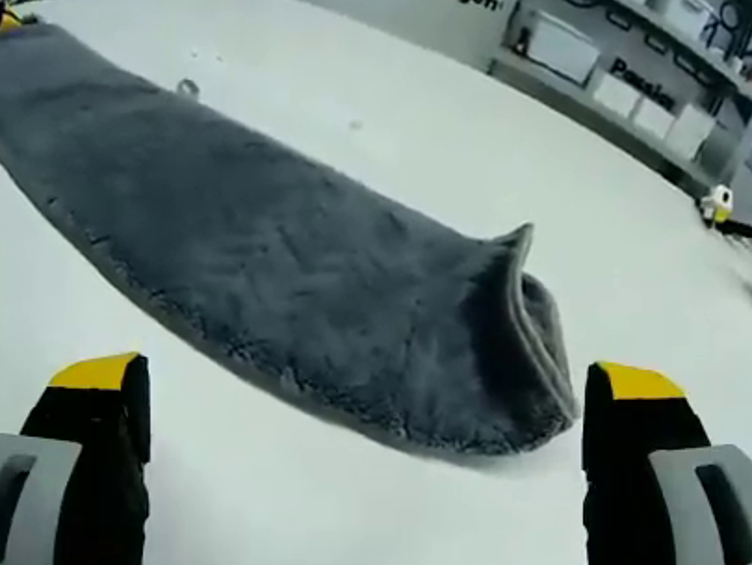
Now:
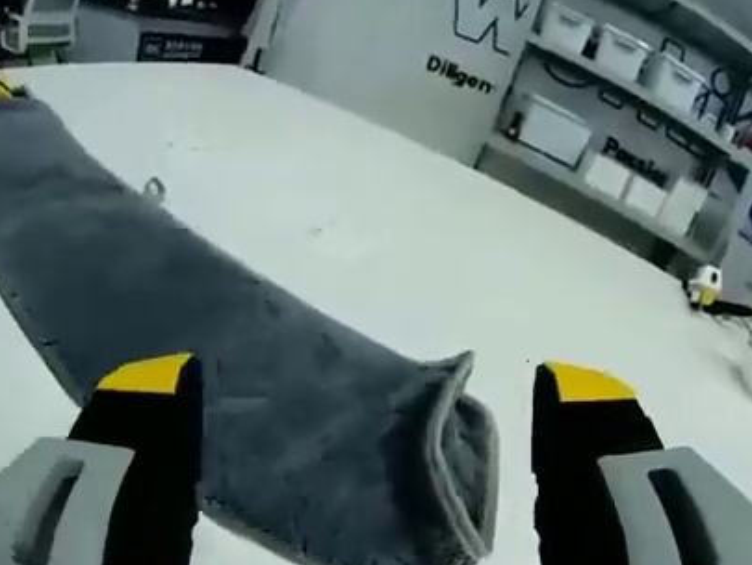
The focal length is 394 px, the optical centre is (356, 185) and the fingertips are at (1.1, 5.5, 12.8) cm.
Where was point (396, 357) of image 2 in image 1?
[455, 234]
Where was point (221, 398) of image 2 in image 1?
[296, 277]
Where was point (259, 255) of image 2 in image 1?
[305, 145]
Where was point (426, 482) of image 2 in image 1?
[515, 342]
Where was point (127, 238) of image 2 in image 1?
[166, 135]
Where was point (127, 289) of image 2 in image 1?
[174, 181]
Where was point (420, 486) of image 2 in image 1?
[508, 349]
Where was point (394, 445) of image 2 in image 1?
[472, 313]
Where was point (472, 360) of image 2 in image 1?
[531, 233]
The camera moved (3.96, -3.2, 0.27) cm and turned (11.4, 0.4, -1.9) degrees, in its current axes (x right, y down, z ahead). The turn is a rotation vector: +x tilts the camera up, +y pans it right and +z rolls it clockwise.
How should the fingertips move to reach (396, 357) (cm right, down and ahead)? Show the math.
Match in image 1: (455, 234)
Lens distortion: small
Without the rotation = (455, 234) rotated by (-11.4, -0.4, 1.9) degrees = (454, 320)
Shift in x = 454 − 396 = 58 px
Pixels from centre = 454 − 356 = 98 px
Depth = (focal length × move right − pixels from centre × move ahead) ÷ shift = (394 × 3.96 − 98 × 0.27) ÷ 58 = (1560.24 − 26.46) ÷ 58 = 1533.78 ÷ 58 = 26.4 cm
Right of the camera ≈ 2.9 cm
Down from the camera ≈ 12.4 cm
Offset = (right, down, depth) − fingertips = (2.9, 12.4, 26.4) − (1.1, 5.5, 12.8) = (1.8, 6.9, 13.6) cm
Between the fingers? no
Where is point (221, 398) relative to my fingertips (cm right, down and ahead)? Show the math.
Match in image 1: (296, 277)
Lens distortion: too large to triangulate
Estimated depth ≈ 19.0 cm
Right of the camera ≈ -7.6 cm
Down from the camera ≈ 12.1 cm
Offset = (right, down, depth) − fingertips = (-7.6, 12.1, 19.0) − (1.1, 5.5, 12.8) = (-8.7, 6.6, 6.2) cm
Between the fingers? no
